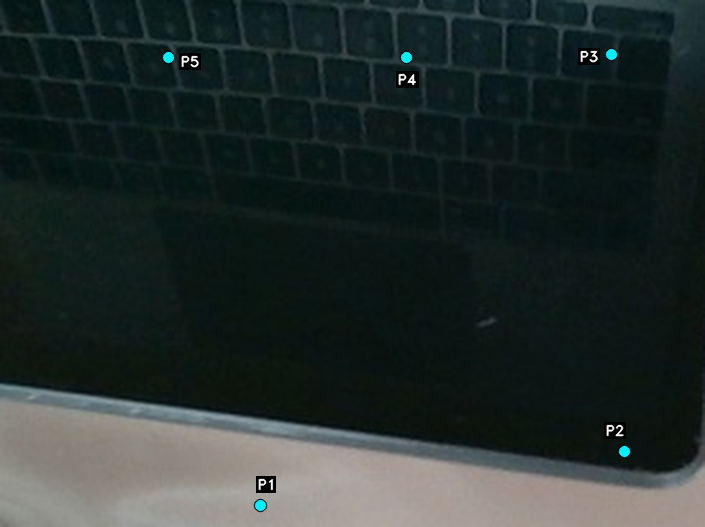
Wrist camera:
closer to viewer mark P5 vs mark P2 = mark P2
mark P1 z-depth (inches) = 23.4
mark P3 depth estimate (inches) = 10.3
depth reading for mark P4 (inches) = 10.6
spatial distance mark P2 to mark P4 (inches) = 5.7
